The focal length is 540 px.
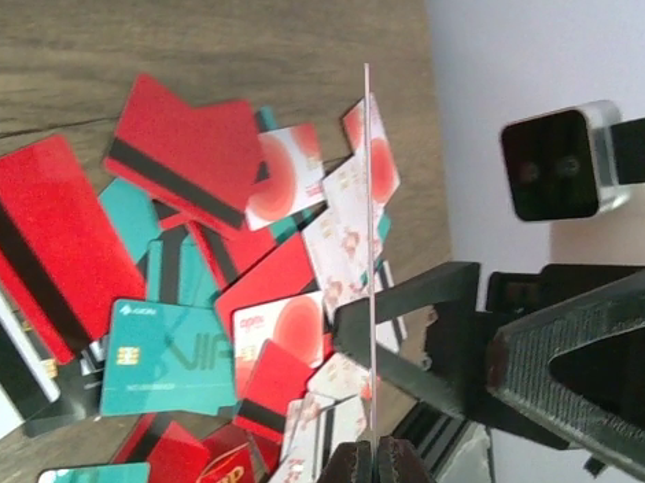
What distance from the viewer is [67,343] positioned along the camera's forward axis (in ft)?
0.797

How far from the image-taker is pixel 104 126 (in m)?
0.260

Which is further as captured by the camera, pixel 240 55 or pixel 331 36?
pixel 331 36

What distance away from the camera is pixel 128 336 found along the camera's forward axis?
0.263 metres

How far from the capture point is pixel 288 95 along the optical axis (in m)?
0.363

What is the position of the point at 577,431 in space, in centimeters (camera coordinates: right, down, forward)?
(6.3, 4.7, 12.6)

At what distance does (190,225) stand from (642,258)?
21.7 cm

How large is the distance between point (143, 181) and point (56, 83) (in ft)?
0.182

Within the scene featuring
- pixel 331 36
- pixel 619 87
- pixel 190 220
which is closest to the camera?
pixel 190 220

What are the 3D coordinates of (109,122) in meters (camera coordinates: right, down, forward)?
(-0.098, -0.054, 0.261)

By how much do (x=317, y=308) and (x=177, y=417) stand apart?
12.6 centimetres

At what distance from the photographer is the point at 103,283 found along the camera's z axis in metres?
0.256

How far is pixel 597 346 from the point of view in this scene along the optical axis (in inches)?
6.67

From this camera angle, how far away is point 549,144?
198 millimetres

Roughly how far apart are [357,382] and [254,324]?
13.3 centimetres

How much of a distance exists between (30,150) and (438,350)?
187 mm

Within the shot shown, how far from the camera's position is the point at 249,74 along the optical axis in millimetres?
334

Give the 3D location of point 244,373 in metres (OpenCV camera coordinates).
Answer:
(-0.046, 0.079, 0.321)

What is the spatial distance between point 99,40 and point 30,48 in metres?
0.032

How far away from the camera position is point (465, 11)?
559 mm

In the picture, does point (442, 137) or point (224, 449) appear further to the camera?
point (442, 137)

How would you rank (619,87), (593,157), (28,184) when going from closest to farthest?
(593,157) < (28,184) < (619,87)

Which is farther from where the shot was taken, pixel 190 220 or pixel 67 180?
pixel 190 220
